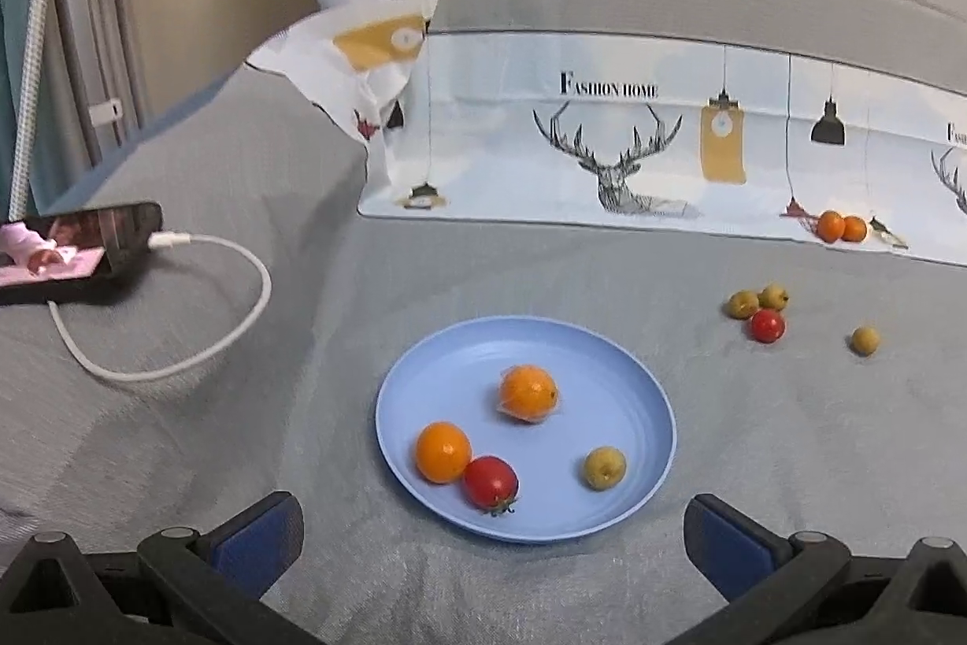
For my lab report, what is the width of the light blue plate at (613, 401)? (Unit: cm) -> 19.4cm or so.
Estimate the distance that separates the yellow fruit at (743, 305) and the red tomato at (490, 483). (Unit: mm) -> Approximately 309mm.
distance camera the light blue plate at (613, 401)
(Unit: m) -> The depth is 0.412m.
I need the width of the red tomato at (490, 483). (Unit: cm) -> Approximately 3.4cm.
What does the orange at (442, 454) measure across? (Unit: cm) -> About 3.4cm.
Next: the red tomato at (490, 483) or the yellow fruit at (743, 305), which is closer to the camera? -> The red tomato, I think.
